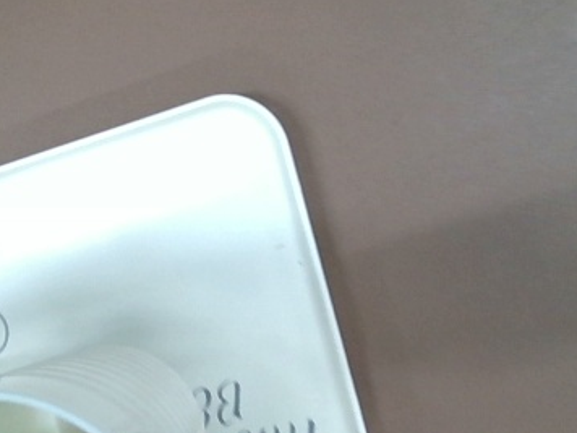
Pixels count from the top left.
Estimate the distance that separates the spot at pixel (357, 362) and the tray at (133, 252). Use centimeters. Answer in JSON.
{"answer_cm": 13.5}
Work out how far the tray at (133, 252) is from the camera's viewpoint. Use centimeters. Answer in JSON.
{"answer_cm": 34.0}
I want to know how far the spot at pixel (571, 420) is from the camera. Use centimeters. Answer in JSON.
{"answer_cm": 31.9}
From the viewpoint of this shot, is the spot at pixel (522, 430) under 40 centimetres away? Answer in JSON.
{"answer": true}
From the camera, how far is the spot at pixel (357, 362)? Use centimeters. Answer in JSON.
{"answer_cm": 33.1}
